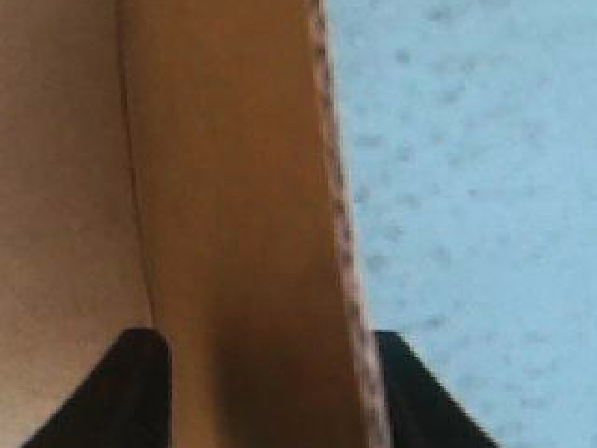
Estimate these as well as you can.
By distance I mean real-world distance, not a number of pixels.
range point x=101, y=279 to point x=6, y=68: 4 cm.
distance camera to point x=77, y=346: 16 cm.
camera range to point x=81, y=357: 16 cm.
